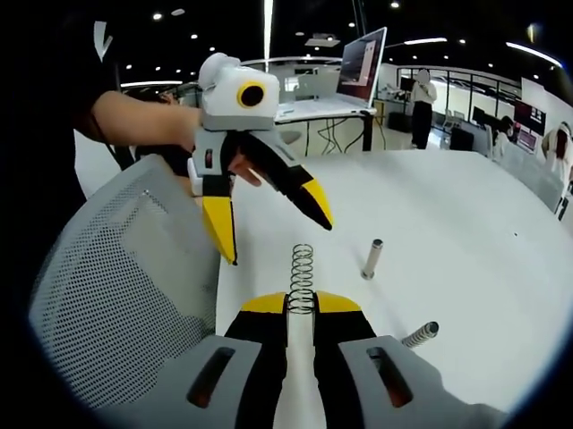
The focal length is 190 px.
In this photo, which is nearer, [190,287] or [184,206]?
[190,287]

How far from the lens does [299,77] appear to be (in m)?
4.20

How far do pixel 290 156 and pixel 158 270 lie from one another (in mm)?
187

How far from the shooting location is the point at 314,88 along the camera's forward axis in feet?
14.10

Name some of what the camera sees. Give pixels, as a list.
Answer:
- spring (303, 268)

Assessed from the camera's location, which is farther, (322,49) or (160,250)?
(322,49)

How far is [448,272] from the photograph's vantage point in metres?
0.19

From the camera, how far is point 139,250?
0.492ft

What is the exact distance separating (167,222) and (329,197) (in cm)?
28.3

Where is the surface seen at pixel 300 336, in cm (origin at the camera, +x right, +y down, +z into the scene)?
(0.6, 12.8, 16.2)

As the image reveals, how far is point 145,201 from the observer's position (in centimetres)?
17.8

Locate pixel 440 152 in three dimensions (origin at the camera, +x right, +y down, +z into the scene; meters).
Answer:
(0.620, -0.246, 0.597)

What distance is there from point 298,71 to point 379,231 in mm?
5428

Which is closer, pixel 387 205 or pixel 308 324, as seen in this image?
pixel 308 324

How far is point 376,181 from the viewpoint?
1.335ft

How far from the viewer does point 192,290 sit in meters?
0.19

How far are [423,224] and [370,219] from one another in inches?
4.02

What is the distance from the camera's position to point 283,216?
328 mm
